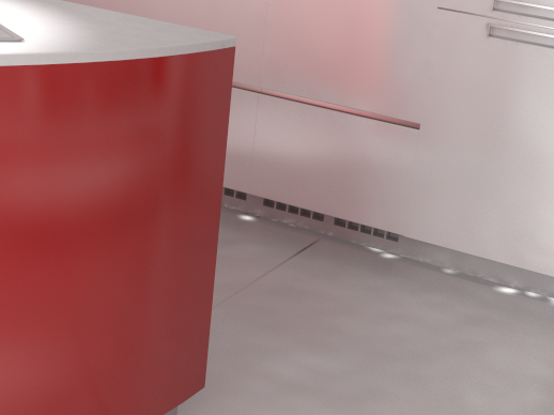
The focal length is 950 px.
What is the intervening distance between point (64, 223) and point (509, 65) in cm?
164

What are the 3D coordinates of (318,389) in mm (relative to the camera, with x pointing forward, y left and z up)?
(2368, -103, -448)

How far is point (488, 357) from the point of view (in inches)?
102

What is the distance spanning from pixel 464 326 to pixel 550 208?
0.48 m

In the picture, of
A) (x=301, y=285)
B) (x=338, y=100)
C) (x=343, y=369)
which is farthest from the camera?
(x=338, y=100)

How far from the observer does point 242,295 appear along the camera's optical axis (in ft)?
9.31

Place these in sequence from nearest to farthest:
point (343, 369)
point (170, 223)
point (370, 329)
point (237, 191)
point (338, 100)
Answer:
point (170, 223) < point (343, 369) < point (370, 329) < point (338, 100) < point (237, 191)

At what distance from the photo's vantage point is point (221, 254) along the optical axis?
10.2 feet

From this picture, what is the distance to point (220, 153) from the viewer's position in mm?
1957

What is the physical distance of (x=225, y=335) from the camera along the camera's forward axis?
2597 mm

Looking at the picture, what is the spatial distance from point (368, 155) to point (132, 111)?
1.55 m

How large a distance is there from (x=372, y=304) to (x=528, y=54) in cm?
89

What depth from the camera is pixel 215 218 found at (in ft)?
6.58

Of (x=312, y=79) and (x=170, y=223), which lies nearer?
(x=170, y=223)

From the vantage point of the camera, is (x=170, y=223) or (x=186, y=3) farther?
(x=186, y=3)

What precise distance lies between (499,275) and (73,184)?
180 cm

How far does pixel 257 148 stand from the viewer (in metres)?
3.35

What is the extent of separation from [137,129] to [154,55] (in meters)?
0.14

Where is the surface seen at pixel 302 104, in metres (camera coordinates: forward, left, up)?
(3.22, -0.09, 0.35)

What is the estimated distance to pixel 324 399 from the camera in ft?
7.63

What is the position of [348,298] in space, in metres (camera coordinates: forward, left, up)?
(2.88, -0.22, -0.28)

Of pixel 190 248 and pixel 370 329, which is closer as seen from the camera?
pixel 190 248

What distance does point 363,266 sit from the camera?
3.12m
